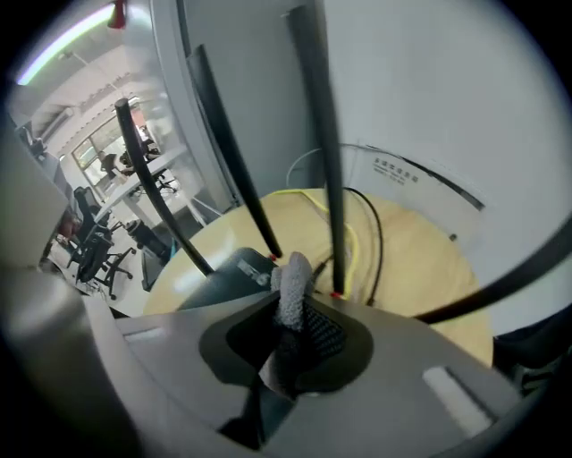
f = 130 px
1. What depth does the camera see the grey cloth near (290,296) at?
91 mm.
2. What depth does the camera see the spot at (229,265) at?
140 mm.
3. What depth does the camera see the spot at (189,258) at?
197 mm.
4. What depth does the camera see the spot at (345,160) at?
312 mm.
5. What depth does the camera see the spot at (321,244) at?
196 mm.
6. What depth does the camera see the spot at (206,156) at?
219 mm.
